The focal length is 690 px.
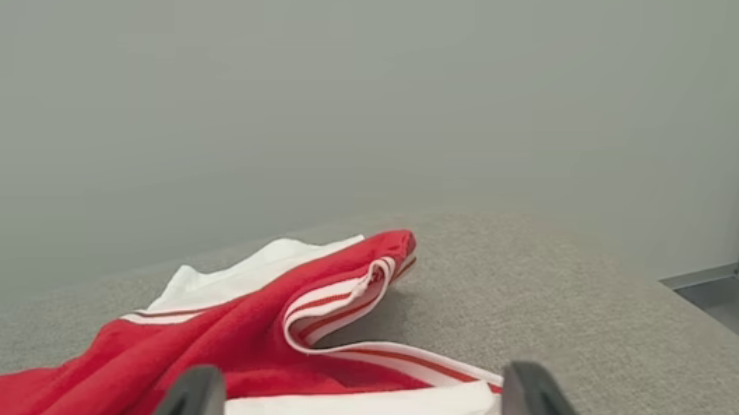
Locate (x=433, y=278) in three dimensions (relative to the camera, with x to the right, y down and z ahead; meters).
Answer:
(0.035, 0.038, 0.370)

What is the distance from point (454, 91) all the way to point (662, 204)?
0.305 m

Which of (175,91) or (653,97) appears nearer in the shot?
(175,91)

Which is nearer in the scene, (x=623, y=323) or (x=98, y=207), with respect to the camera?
(x=623, y=323)

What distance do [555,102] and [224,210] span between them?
0.357m

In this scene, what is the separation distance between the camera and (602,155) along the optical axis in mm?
781

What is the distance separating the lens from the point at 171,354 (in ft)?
0.864

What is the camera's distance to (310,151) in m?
0.700

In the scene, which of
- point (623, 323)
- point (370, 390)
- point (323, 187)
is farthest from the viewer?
point (323, 187)

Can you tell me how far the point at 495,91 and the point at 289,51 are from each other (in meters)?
0.210

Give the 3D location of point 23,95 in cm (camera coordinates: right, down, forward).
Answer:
(-30.3, -9.7, 61.9)

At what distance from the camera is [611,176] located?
794mm

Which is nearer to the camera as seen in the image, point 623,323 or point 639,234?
point 623,323

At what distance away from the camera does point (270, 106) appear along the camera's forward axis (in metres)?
0.674

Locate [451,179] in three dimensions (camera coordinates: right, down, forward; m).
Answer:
(0.087, -0.028, 0.747)

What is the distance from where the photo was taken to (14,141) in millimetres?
631

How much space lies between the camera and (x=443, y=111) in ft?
2.352

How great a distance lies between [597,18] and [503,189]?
18.7 cm

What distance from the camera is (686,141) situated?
2.626 feet

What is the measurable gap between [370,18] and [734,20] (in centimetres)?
38.7

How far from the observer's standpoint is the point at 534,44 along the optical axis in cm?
71.4

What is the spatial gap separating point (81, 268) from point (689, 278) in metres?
0.723

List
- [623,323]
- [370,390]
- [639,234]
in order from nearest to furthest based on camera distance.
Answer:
[370,390] → [623,323] → [639,234]
